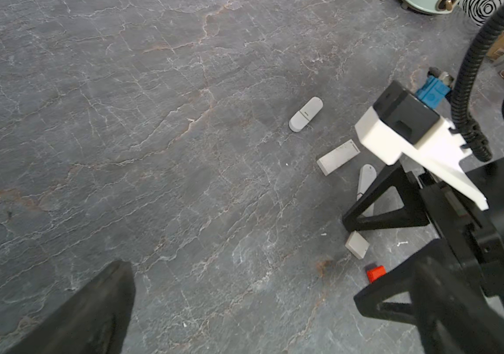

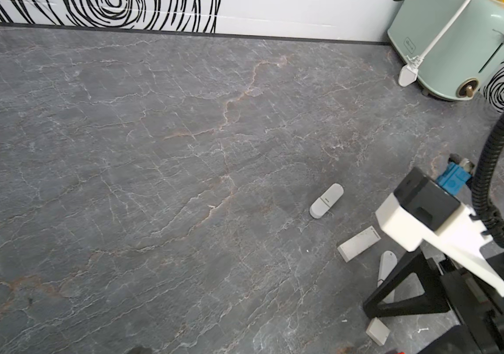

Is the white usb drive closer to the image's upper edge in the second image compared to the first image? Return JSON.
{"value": "no"}

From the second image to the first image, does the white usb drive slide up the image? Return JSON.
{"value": "yes"}

